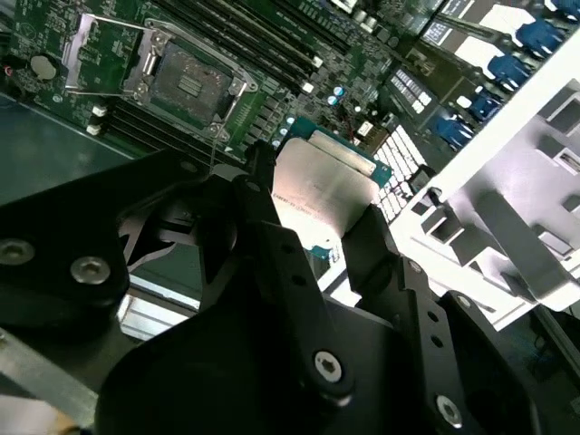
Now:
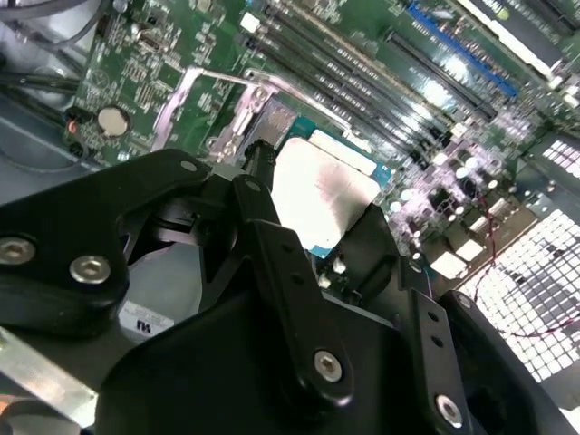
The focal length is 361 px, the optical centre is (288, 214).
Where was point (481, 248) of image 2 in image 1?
hidden
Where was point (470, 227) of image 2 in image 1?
hidden
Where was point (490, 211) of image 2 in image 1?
[359, 132]
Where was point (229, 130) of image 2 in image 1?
[138, 71]
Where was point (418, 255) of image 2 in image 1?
hidden
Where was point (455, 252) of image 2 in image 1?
hidden
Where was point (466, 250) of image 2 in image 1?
hidden
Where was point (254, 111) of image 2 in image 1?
[158, 55]
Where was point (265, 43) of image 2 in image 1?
out of view
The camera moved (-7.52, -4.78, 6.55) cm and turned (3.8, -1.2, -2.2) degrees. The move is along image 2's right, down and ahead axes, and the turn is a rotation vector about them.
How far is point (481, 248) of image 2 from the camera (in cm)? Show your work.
Match in image 1: hidden, so can't triangulate
Depth by eye ≈ 26.4 cm
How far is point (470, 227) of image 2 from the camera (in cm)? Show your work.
Match in image 1: hidden, so can't triangulate
Depth by eye ≈ 27.0 cm
